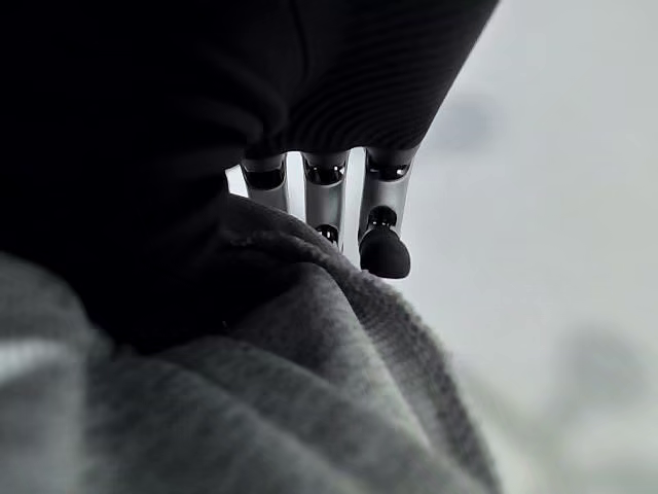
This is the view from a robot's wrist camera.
<question>Of the surface at (175, 357) and the surface at (381, 218), which lies nearer to the camera? Answer in JSON.</question>
<answer>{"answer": "surface at (175, 357)"}</answer>
<question>The surface at (359, 131) closer than 10 centimetres to the lens? Answer in JSON.</question>
<answer>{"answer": true}</answer>
<question>Give the 3D distance separating the surface at (359, 131) and the surface at (407, 393). In centimeters, please. A rough figure will do. Answer in JSON.</question>
<answer>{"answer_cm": 6}</answer>
<question>If I'm looking through this camera, how far away is the surface at (407, 111)? In centimeters, please. A rough figure will do. Answer in JSON.</question>
<answer>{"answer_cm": 8}</answer>
<question>How much distance separates the camera from the surface at (462, 421)? In centimeters, please. A rough figure will do. Answer in JSON.</question>
<answer>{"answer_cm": 7}</answer>
<question>Determine whether the surface at (407, 393) is positioned at a distance of less than 20 centimetres from the camera. Answer in JSON.</question>
<answer>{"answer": true}</answer>
